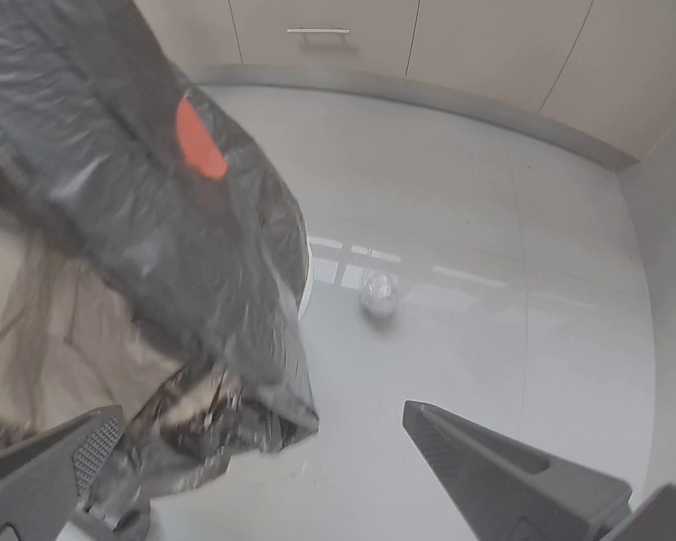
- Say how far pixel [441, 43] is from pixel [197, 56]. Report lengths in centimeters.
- 66.9 centimeters
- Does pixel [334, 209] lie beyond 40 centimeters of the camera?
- Yes
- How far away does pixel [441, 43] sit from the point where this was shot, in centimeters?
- 58.8 centimeters
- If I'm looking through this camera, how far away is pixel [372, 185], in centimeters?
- 68.0 centimeters
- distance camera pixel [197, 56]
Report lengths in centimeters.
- 67.2 centimeters
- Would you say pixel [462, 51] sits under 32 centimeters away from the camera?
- No
